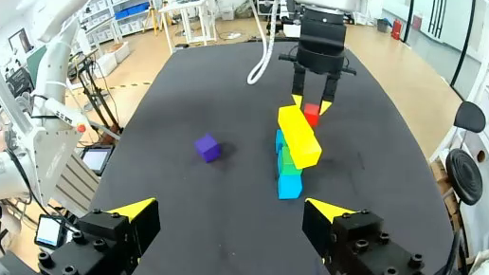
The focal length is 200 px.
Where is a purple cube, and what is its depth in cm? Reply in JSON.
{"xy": [208, 147], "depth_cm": 33.0}
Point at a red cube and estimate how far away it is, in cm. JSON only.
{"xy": [311, 110], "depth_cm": 37.6}
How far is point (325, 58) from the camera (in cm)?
22.7
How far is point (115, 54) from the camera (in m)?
2.498
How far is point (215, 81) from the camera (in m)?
0.525
